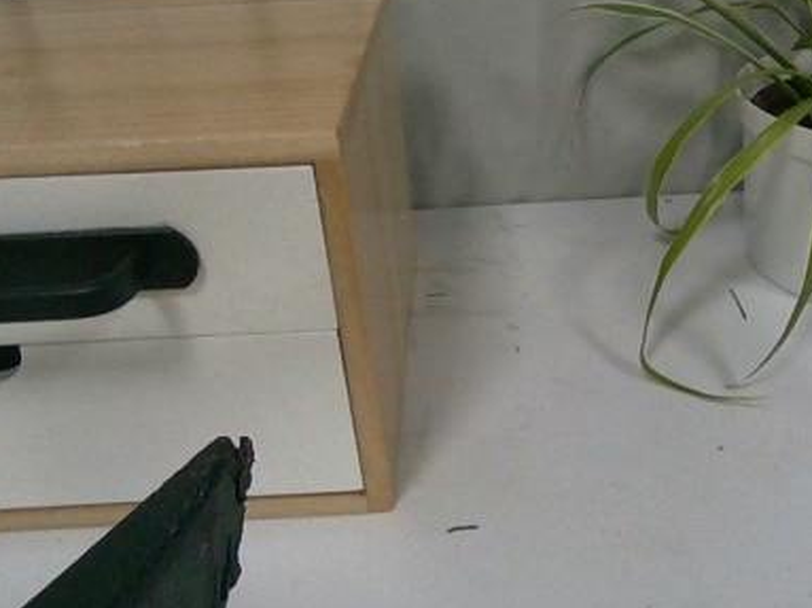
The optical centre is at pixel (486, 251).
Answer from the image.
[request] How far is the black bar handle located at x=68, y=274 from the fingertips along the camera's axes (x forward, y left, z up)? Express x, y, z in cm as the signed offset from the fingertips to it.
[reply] (22.4, 16.9, 1.4)
